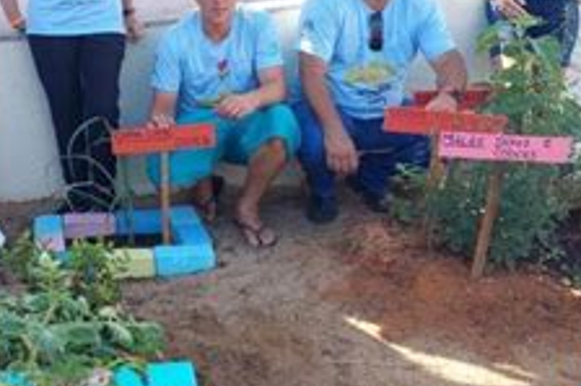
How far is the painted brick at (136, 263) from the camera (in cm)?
393.8
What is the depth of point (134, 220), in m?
4.34
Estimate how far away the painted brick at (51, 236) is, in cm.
415.6
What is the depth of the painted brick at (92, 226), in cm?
429.7
